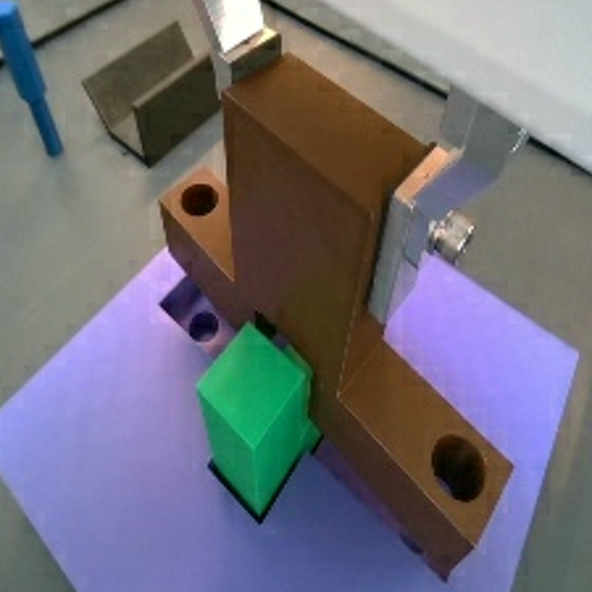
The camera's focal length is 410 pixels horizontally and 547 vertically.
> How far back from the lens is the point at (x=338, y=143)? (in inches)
roughly 4.9 in
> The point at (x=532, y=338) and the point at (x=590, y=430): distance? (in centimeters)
roughly 8.0 cm
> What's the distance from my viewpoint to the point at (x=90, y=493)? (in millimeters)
roughly 185 mm
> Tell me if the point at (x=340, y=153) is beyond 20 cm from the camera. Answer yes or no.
no
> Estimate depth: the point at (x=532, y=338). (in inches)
roughly 9.4 in
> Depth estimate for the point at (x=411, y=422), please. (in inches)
roughly 6.4 in
